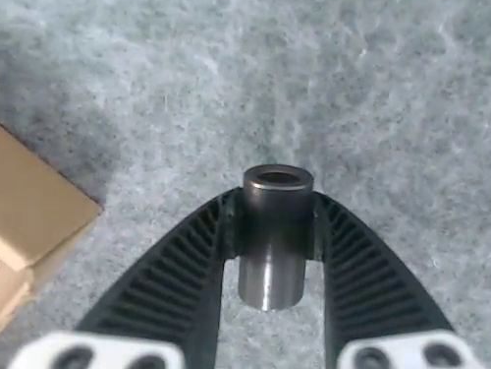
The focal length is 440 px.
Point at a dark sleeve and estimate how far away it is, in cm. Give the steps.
Pixel: (276, 236)
Opposite edges: (269, 309), (286, 165)
Apparent size = sqrt((286 - 269)^2 + (309 - 165)^2) = 145 px
Physical size ≈ 3.9 cm
Depth = focal length * physical size / apparent size = 440 * 3.9 / 145 = 11.8 cm
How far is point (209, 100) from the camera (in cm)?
13.8
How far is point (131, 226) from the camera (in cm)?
15.1
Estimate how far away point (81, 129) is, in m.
0.145
